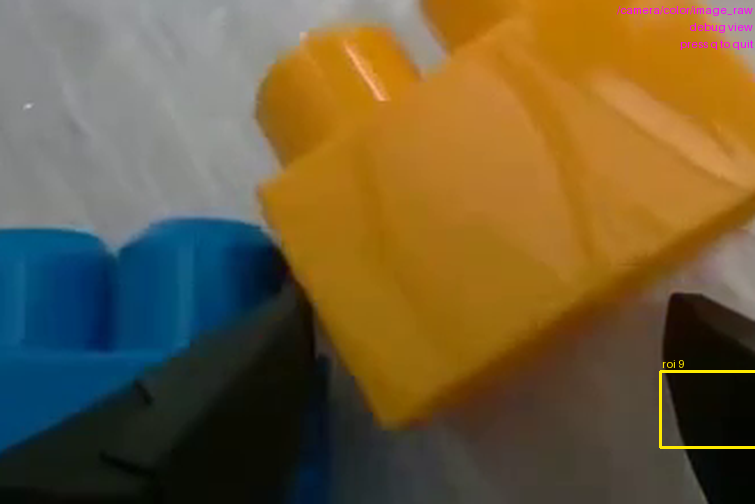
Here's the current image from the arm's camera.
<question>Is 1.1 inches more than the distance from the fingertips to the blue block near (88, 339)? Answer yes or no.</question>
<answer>no</answer>
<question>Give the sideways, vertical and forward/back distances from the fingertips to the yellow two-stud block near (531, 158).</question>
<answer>0.1 inches to the right, 1.0 inches up, 0.2 inches back</answer>
